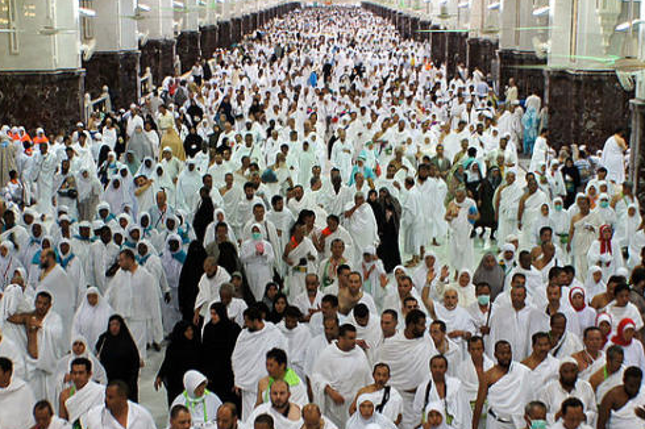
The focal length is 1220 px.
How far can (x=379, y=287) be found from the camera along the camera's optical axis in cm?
1115

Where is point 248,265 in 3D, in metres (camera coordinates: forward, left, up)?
(11.47, 0.70, -0.48)

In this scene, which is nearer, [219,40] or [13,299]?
[13,299]

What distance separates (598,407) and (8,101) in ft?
52.6

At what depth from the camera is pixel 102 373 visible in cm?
828

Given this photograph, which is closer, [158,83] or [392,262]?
[392,262]

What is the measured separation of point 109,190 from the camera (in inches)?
568

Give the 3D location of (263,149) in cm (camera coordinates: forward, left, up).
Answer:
(1738, 84, 92)

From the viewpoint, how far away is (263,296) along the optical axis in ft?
35.8

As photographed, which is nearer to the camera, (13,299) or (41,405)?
(41,405)

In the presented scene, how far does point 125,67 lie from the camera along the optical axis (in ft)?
89.2

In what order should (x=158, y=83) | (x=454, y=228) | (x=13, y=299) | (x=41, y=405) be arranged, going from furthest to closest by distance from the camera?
(x=158, y=83), (x=454, y=228), (x=13, y=299), (x=41, y=405)

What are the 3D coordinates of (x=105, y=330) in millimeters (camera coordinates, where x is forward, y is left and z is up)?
(9137, 1642, -882)

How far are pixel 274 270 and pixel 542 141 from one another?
7.77 meters

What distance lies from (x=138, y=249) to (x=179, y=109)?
14319 mm

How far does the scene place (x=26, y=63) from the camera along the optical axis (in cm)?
2152

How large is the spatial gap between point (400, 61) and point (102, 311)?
33.5 metres

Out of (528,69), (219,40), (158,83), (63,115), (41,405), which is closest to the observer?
(41,405)

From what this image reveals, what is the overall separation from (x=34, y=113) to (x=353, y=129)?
5923 millimetres

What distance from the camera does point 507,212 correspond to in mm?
14438

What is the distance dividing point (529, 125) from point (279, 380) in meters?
17.2

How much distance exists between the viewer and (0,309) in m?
9.43

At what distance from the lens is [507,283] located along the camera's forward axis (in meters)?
10.5
